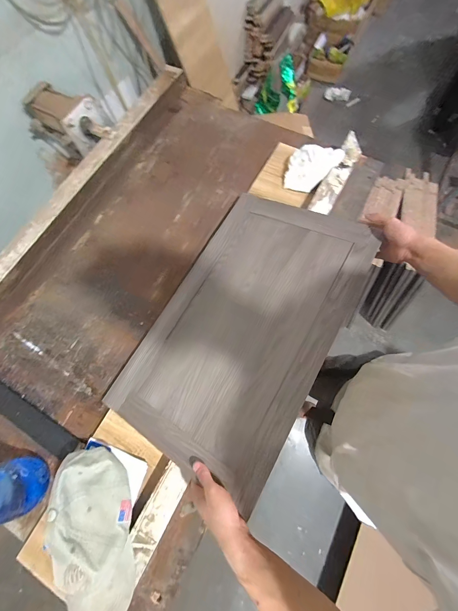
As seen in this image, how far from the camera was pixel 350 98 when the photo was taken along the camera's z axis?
1.958m

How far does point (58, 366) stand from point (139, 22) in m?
1.366

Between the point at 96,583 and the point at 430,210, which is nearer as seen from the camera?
the point at 96,583

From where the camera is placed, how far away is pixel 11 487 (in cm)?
49.5

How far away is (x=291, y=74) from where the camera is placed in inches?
57.93

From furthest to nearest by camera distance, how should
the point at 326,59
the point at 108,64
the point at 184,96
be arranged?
the point at 326,59, the point at 108,64, the point at 184,96

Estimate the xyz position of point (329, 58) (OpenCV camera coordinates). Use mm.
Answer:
(736, -1812, 1895)

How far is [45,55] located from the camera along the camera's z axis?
873 mm

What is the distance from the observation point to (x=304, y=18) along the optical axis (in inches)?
76.36

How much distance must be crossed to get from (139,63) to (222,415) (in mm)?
1501

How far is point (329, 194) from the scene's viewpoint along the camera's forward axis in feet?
2.407

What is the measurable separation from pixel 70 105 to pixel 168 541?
4.127 feet

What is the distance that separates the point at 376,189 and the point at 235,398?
89.8 cm

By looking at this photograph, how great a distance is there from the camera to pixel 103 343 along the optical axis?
2.190 ft

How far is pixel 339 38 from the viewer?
194.8 cm

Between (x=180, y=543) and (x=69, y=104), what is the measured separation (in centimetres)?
127.0

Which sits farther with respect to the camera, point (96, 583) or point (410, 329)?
point (410, 329)

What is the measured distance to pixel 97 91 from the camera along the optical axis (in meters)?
1.071

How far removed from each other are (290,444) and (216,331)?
946 millimetres

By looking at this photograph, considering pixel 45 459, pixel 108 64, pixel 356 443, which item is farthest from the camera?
pixel 108 64

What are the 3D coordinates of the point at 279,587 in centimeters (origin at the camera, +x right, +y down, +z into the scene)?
(6.6, 36.5, 33.4)

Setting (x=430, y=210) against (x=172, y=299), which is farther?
(x=430, y=210)

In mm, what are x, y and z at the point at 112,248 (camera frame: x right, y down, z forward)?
(-337, -165, 746)
